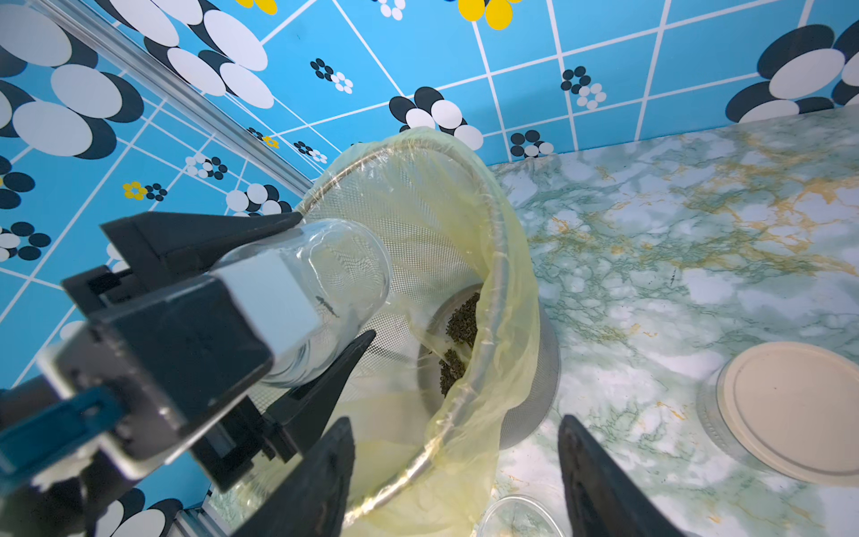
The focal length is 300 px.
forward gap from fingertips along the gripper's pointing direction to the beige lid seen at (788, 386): 0.085 metres
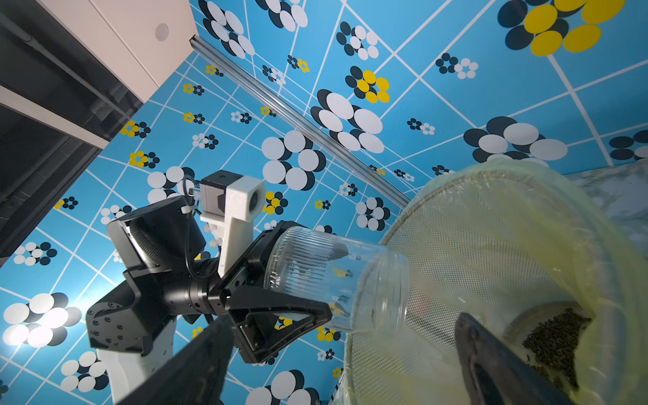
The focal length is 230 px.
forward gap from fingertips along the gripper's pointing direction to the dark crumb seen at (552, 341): 0.149 metres
